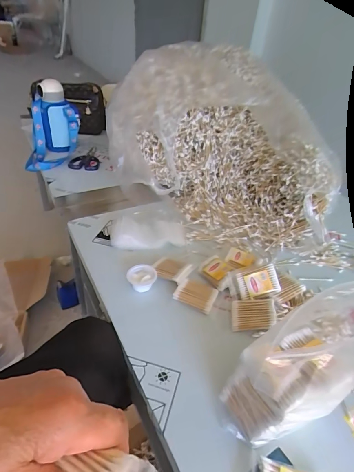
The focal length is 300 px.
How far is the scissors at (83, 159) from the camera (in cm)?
98.2
